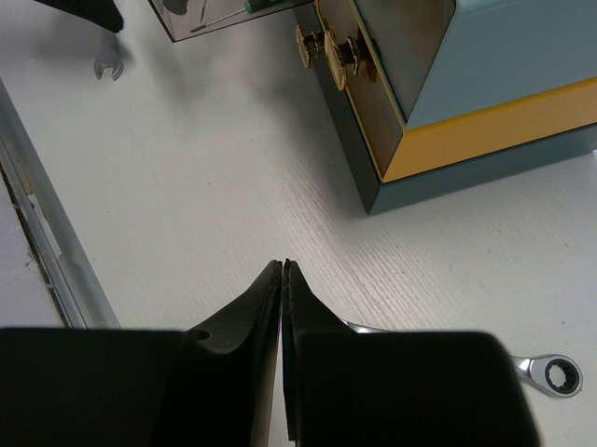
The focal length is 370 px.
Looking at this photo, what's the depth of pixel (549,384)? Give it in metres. About 0.289 m.
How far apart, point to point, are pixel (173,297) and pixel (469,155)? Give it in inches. About 10.5 in.
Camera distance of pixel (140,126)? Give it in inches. About 14.7 in.
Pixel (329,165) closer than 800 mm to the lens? Yes.
